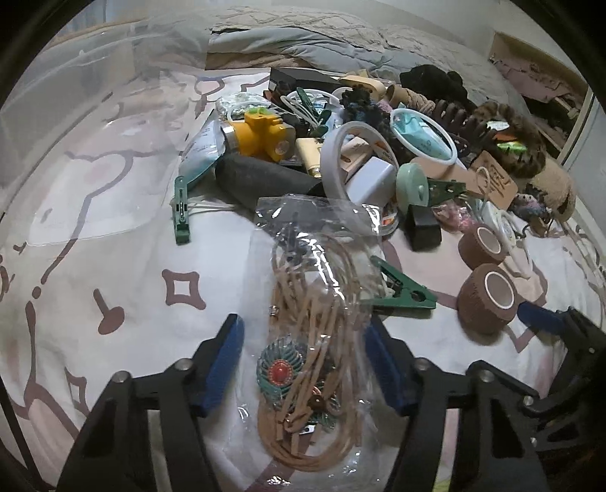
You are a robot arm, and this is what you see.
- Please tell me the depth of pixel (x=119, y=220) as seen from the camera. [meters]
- 0.159 m
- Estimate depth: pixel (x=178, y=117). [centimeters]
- 29.3 cm
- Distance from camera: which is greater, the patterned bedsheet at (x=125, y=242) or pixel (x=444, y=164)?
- pixel (x=444, y=164)
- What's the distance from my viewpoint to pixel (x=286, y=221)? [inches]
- 4.9 in
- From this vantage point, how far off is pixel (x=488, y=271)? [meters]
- 0.119 m
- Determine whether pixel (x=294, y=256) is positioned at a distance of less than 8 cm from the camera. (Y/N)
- N
